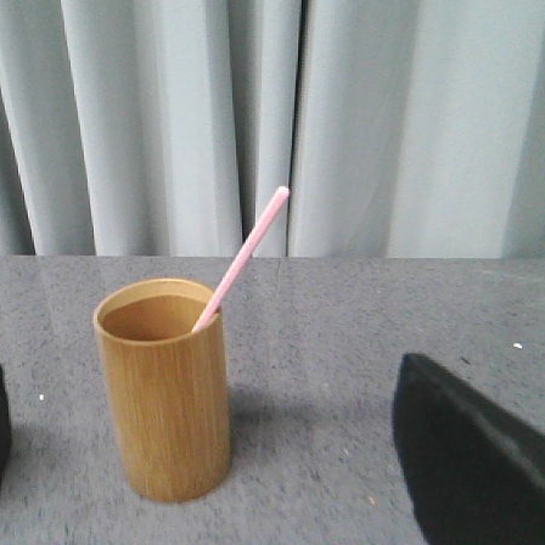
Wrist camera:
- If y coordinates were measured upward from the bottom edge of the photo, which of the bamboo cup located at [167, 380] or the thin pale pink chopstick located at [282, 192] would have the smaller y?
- The bamboo cup
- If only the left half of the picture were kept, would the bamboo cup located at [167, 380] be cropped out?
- No
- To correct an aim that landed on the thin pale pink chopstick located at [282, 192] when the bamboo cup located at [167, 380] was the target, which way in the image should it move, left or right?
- Left
